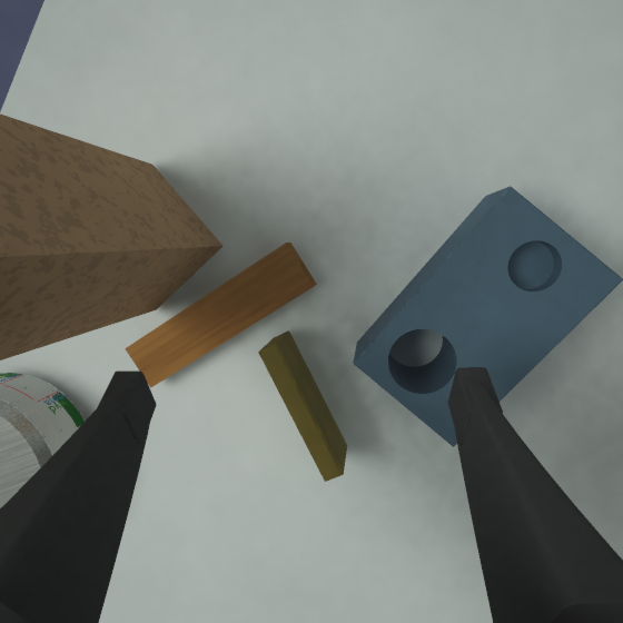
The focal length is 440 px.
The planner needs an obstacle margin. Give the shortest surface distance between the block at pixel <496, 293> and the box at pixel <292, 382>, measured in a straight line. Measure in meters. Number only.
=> 0.026
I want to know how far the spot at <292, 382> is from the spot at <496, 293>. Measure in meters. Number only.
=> 0.085
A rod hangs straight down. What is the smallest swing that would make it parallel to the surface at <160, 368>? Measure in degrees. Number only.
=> 90
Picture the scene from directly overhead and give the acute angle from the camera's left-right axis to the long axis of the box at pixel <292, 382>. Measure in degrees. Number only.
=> 63
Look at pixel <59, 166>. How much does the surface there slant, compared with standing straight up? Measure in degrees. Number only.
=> 0
